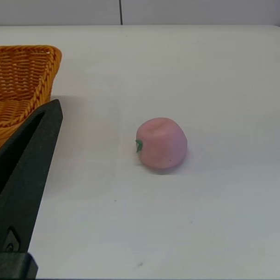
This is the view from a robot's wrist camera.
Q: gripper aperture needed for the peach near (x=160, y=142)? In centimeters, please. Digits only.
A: 6
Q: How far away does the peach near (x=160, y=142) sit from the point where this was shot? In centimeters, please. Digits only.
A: 33
